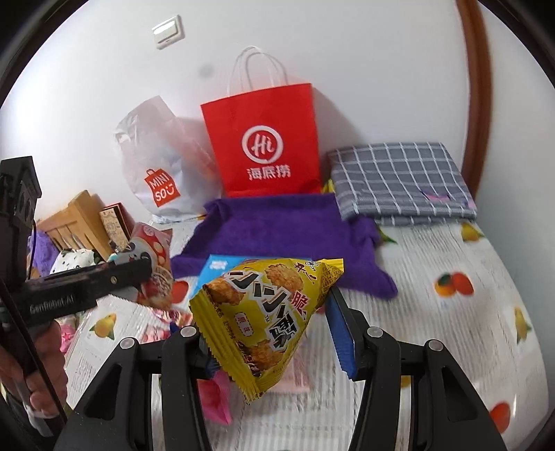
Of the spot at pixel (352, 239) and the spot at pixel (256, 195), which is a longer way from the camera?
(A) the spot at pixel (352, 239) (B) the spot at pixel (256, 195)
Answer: (B) the spot at pixel (256, 195)
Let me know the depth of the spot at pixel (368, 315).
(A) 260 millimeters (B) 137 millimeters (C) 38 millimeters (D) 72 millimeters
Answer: (A) 260 millimeters
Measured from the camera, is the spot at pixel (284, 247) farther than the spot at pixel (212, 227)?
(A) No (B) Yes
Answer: (A) No
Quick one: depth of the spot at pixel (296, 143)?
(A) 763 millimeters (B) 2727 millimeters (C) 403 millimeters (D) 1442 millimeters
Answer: (C) 403 millimeters
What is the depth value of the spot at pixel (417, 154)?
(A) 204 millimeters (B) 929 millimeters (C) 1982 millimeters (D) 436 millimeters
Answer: (D) 436 millimeters
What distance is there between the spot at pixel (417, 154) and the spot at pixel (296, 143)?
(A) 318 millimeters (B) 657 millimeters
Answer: (A) 318 millimeters
